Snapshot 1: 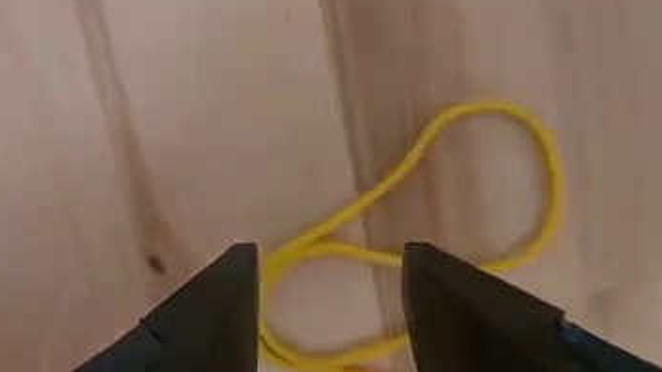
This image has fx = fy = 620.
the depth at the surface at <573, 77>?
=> Roughly 14 centimetres.
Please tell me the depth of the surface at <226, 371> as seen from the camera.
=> Roughly 8 centimetres.
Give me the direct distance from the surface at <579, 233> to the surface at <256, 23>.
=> Roughly 9 centimetres.
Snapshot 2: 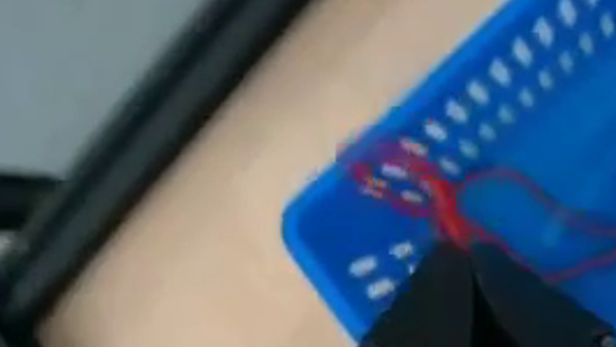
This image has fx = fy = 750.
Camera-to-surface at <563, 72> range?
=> Roughly 19 centimetres.
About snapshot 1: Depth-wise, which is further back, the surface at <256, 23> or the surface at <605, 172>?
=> The surface at <605, 172>.
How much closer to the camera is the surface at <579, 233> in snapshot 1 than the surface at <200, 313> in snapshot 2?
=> 11 centimetres.
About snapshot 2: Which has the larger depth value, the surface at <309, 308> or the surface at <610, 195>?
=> The surface at <309, 308>.
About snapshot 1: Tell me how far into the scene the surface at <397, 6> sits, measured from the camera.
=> Roughly 13 centimetres.
